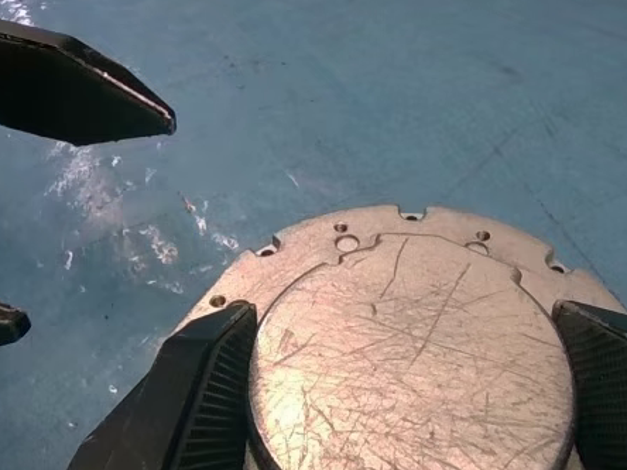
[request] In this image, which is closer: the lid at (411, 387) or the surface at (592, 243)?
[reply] lid at (411, 387)
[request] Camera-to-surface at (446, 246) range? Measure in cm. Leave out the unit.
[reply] 11.1
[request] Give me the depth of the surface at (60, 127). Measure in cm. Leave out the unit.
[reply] 14.9
